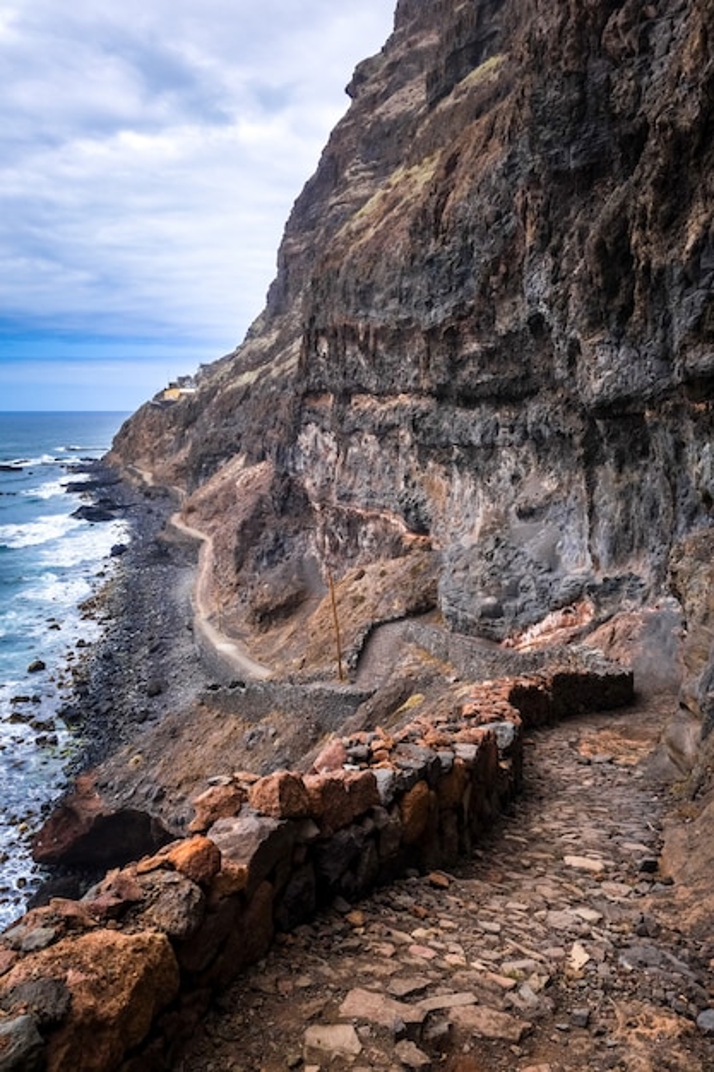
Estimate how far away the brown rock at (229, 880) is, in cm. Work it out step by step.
Edge pixels: (224, 859), (224, 898)
Real size ≈ 25.0 cm
Size in pixels = 898 - 859 = 39 px
Focal length ≈ 760 px
Distance = focal length × real size / size in pixels = 760 × 25.0 / 39 = 487.2 cm
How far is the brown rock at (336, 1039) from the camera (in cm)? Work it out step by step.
Edge pixels: (303, 1043), (361, 1043)
Real size ≈ 32.1 cm
Size in pixels = 361 - 303 = 58 px
Distance = focal length × real size / size in pixels = 760 × 32.1 / 58 = 420.6 cm
